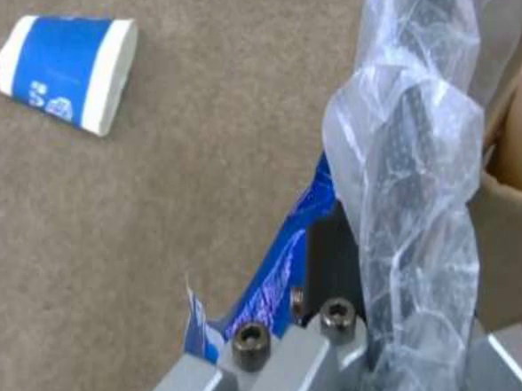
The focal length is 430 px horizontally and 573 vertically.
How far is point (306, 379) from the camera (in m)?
0.080
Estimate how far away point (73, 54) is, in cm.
43.9
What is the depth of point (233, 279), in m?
0.418
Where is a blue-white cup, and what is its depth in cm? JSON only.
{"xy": [65, 66], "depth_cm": 43.5}
